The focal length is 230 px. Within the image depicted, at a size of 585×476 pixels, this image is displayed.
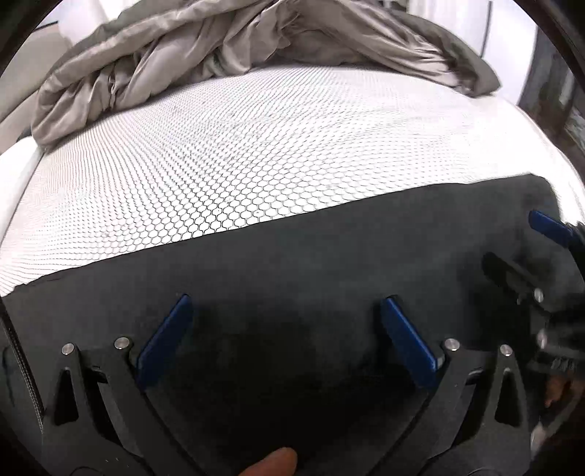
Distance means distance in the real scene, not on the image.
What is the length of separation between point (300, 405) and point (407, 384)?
61 millimetres

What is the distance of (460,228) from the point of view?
161mm

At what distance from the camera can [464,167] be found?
0.754 ft

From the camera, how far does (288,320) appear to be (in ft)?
0.400

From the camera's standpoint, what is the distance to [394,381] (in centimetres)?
9.7

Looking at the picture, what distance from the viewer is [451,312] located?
121 mm

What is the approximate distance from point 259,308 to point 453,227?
6.74 inches

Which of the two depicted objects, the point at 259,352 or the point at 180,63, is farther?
the point at 180,63

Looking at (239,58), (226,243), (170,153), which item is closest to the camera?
(226,243)

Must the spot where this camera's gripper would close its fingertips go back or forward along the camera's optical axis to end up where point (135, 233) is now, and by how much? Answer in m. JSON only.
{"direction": "forward", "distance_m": 0.042}

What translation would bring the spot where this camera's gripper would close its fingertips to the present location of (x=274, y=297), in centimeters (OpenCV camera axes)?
(-0.9, 0.3, 0.0)

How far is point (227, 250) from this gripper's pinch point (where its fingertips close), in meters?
0.051

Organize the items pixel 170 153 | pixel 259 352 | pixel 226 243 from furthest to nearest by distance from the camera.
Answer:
pixel 170 153
pixel 226 243
pixel 259 352

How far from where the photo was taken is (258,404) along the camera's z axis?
0.093m

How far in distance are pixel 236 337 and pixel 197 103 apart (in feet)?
1.260

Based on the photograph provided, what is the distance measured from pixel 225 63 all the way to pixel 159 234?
42.2 cm

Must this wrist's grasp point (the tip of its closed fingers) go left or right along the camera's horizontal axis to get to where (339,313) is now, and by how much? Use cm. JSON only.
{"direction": "right", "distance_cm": 2.9}

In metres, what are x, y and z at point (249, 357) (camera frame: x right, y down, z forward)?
(-0.021, 0.067, 0.109)

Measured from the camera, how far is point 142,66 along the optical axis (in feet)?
0.973

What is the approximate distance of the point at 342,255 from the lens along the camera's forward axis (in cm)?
14.8

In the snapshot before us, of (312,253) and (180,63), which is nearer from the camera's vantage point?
(312,253)

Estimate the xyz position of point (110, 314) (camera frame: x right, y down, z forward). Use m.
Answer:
(-0.127, 0.058, 0.118)

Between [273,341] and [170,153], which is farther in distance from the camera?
[170,153]

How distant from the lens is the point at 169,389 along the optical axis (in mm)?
94

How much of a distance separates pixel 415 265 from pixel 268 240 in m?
0.106

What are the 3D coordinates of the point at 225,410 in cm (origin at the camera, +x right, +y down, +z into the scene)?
(-3.4, 9.4, 9.0)

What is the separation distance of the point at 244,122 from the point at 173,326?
0.268 m
